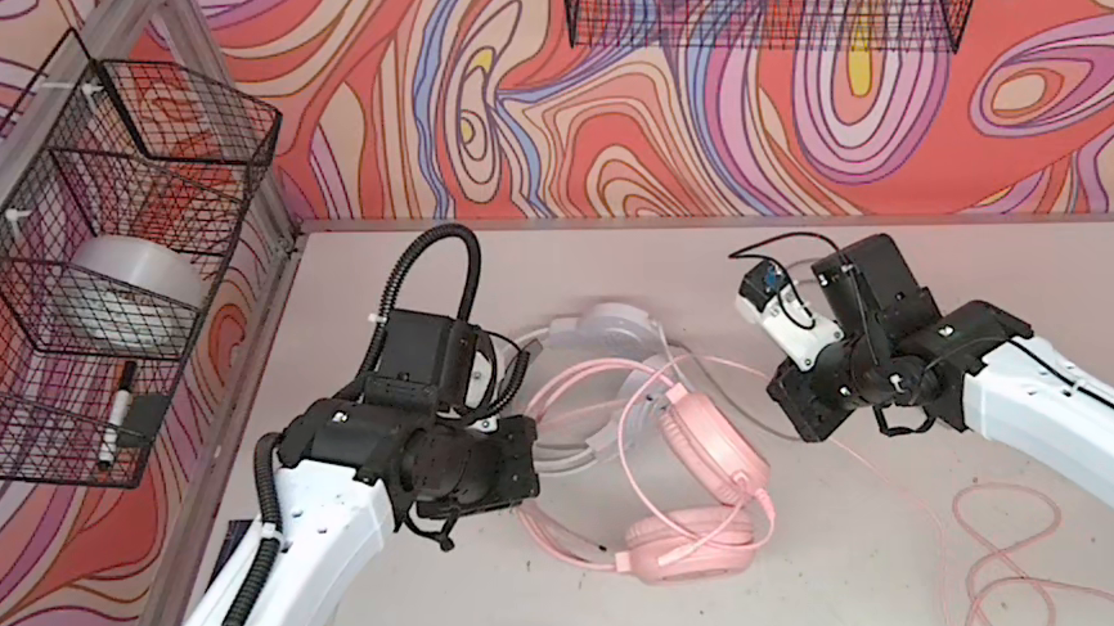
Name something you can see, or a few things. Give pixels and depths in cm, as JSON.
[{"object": "white tape roll", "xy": [112, 291], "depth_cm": 70.9}]
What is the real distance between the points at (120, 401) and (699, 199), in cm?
73.0
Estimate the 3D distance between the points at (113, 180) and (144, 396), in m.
0.183
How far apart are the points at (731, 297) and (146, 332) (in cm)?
47.1
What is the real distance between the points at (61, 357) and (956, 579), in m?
0.823
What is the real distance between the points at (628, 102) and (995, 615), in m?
0.707
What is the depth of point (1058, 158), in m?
1.223
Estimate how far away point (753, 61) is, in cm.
111.4
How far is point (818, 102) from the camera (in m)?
1.161
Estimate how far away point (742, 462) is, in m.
0.733
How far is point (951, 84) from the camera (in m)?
1.140
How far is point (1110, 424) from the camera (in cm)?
55.0
